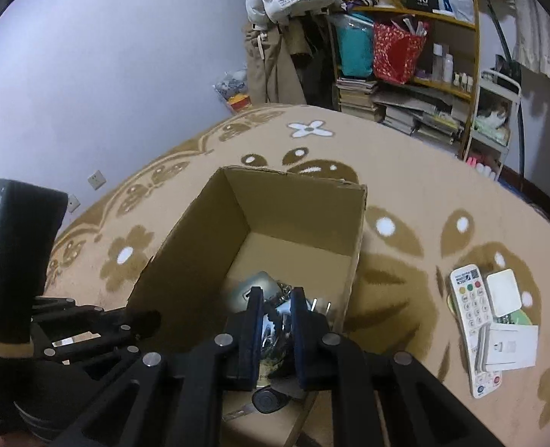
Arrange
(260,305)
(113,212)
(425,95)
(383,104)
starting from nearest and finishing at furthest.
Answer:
(260,305) < (113,212) < (425,95) < (383,104)

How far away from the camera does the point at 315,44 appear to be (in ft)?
3.171

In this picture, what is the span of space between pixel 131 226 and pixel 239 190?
25.5cm

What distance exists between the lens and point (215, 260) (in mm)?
241

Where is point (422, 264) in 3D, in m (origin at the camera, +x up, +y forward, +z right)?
(-0.045, 0.226, 0.167)

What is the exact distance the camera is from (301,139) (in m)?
0.427

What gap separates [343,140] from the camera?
0.410m

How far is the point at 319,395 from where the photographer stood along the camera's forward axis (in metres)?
0.168

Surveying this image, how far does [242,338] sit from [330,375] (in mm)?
34

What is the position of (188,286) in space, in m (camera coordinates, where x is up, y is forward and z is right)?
(-0.059, 0.205, -0.082)

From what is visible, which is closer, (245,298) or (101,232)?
(245,298)

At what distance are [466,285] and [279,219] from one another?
0.219 metres

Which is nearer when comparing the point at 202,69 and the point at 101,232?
the point at 101,232

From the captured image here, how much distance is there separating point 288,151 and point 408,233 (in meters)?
0.248

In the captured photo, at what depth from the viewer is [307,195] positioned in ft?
0.677

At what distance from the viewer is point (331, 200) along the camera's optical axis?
19.8 cm

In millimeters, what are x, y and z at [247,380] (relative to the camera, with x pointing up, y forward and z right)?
(-49, 61, -9)

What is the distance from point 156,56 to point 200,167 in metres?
0.999

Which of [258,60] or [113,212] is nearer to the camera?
[113,212]

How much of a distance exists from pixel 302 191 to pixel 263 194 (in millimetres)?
44

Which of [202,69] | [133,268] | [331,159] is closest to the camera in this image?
[133,268]

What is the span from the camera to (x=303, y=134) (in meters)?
0.444

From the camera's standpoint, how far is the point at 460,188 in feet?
0.937
